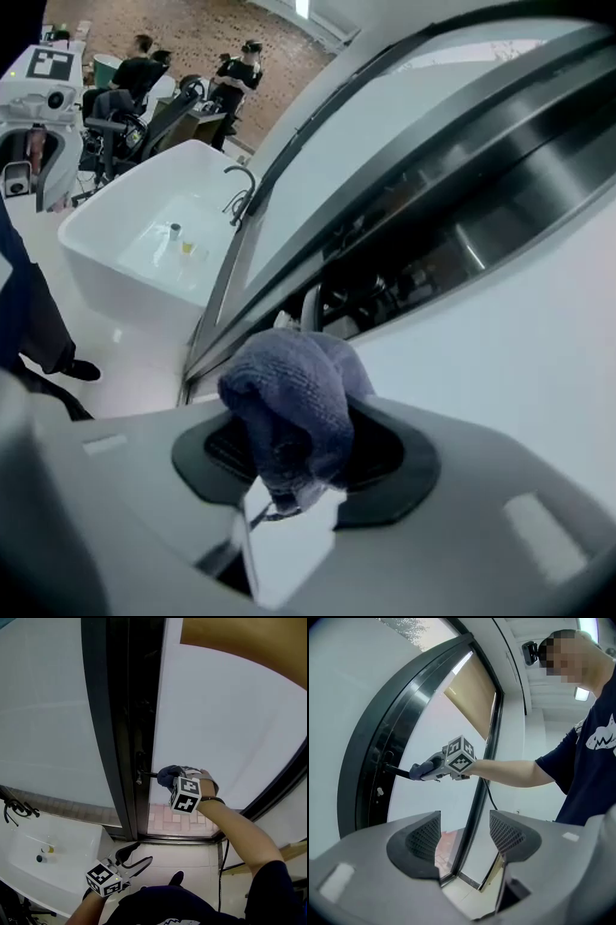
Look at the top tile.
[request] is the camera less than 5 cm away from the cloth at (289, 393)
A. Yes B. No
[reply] B
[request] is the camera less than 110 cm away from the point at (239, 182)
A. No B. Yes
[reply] A
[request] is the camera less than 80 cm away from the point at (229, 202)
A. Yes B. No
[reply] B
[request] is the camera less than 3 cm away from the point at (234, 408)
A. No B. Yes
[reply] A
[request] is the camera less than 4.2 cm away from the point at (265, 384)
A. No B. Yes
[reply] A
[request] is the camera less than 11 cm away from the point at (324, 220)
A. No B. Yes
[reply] A
